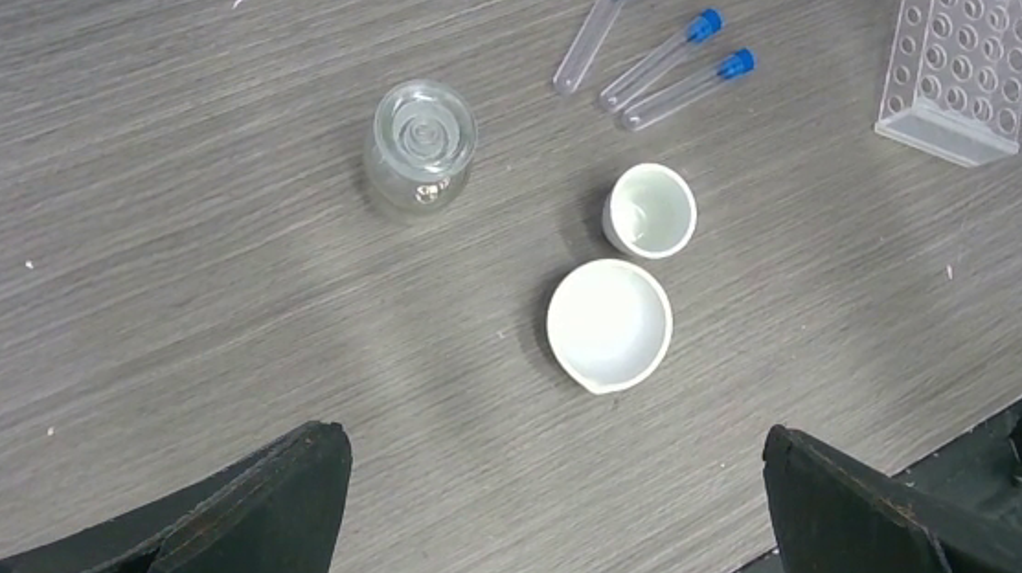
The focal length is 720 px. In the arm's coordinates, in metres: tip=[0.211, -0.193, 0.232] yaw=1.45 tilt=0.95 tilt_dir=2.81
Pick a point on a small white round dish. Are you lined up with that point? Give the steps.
Small white round dish: at (609, 320)
Where the gripper would land if lowered vertically: (440, 406)
Gap right in the image: about 0.083 m
Gap up in the image: about 0.043 m
Image right, in the arm's axes = (cos(yaw), sin(yaw)) = (cos(1.45), sin(1.45)) = (0.121, 0.993)
Image up, in the arm's axes = (-sin(yaw), cos(yaw)) = (-0.993, 0.121)
Move = gap right * image right + gap up * image up = 0.083 * (0.121, 0.993) + 0.043 * (-0.993, 0.121) = (-0.033, 0.088) m
Target = tip + move = (0.211, -0.193) + (-0.033, 0.088) = (0.178, -0.105) m
Length of the move = sqrt((-0.033)^2 + 0.088^2) = 0.094 m
Lined up (within 0.02 m)? 0.094 >= 0.02, so no
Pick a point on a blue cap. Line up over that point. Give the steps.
Blue cap: at (706, 24)
Where the gripper would land if lowered vertically: (440, 406)
Gap right in the image: about 0.139 m
Gap up in the image: about 0.204 m
Image right, in the arm's axes = (cos(yaw), sin(yaw)) = (cos(1.45), sin(1.45)) = (0.121, 0.993)
Image up, in the arm's axes = (-sin(yaw), cos(yaw)) = (-0.993, 0.121)
Move = gap right * image right + gap up * image up = 0.139 * (0.121, 0.993) + 0.204 * (-0.993, 0.121) = (-0.186, 0.163) m
Target = tip + move = (0.211, -0.193) + (-0.186, 0.163) = (0.025, -0.030) m
Length of the move = sqrt((-0.186)^2 + 0.163^2) = 0.247 m
Lined up before moving (within 0.02 m)? 0.247 >= 0.02, so no
